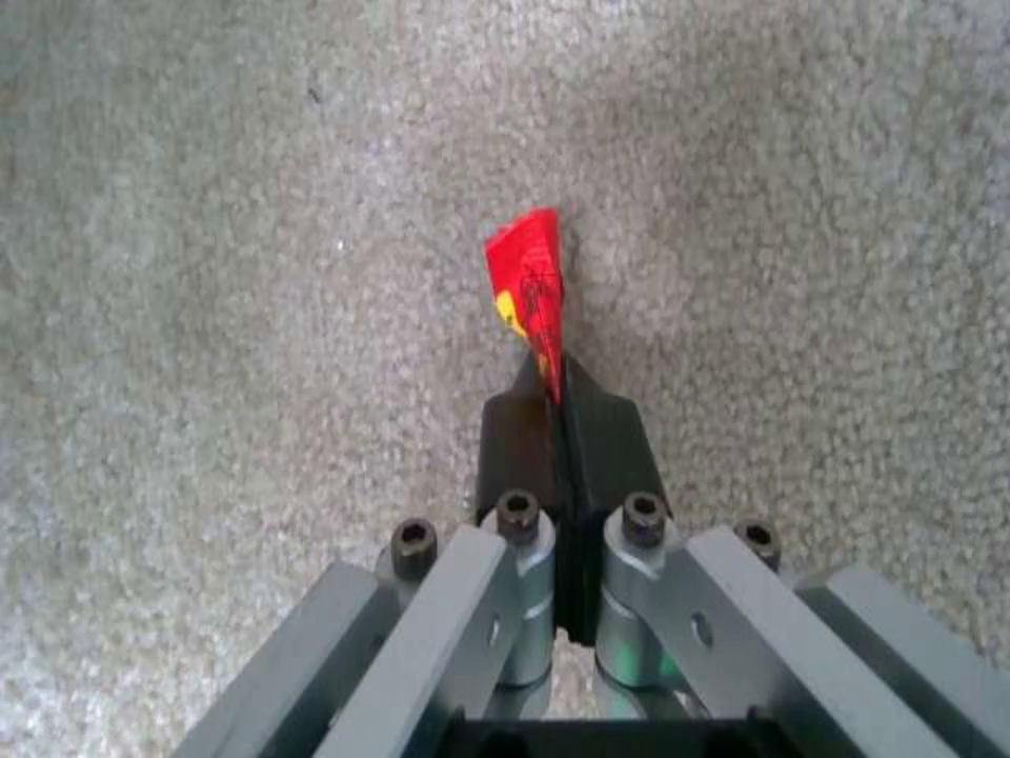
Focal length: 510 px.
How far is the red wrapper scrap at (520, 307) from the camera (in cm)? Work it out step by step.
Real span ≈ 1.6 cm
Edge pixels: (496, 309), (562, 304)
Apparent span = √((562 - 496)² + (309 - 304)²) = 66 px
Distance from the camera = focal length · real span / apparent span = 510 · 1.6 / 66 = 12.4 cm
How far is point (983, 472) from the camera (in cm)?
11.7
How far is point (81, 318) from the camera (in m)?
0.143
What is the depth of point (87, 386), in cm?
14.3
